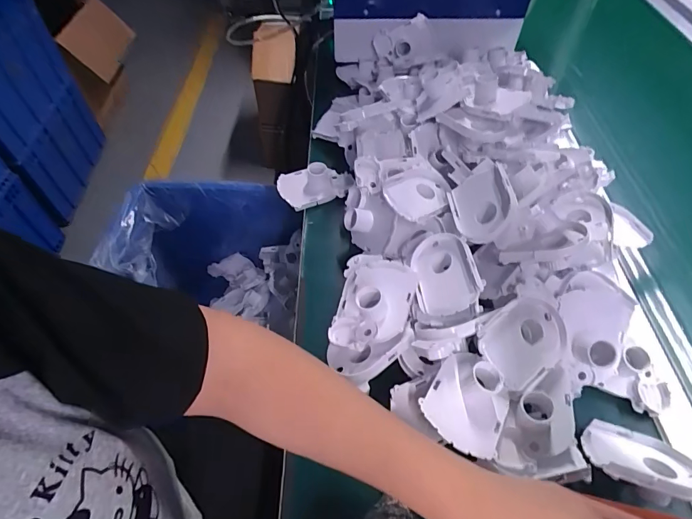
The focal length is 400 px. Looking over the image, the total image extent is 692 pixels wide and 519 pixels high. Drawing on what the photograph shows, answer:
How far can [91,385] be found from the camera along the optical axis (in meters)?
0.24

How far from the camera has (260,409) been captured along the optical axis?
0.979 ft

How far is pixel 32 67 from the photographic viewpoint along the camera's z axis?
1.18 meters

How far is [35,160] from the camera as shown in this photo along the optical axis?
117.7cm

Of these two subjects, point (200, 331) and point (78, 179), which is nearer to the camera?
point (200, 331)

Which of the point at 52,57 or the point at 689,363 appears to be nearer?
the point at 689,363

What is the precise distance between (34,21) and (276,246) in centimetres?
104.7

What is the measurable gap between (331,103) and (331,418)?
497 millimetres

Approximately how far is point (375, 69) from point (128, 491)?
69.6cm

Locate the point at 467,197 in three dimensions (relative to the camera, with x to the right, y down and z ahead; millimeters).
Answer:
(131, -67, 435)

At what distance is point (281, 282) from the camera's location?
784 millimetres

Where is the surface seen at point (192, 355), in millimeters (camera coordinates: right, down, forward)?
(-109, 68, 288)

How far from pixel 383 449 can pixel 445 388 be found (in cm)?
8.8

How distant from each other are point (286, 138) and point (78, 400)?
1.35 meters

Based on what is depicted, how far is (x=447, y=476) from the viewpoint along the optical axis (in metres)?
0.27

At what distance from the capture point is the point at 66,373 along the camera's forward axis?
227 mm

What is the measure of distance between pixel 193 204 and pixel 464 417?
0.64 metres

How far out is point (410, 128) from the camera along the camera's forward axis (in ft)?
1.79

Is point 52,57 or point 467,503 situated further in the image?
point 52,57

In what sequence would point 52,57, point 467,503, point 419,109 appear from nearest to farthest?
point 467,503 < point 419,109 < point 52,57

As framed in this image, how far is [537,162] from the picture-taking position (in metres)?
0.43

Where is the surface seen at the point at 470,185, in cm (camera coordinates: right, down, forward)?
(13.6, -8.0, 43.9)

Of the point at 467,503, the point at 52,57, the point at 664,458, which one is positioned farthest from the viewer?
the point at 52,57
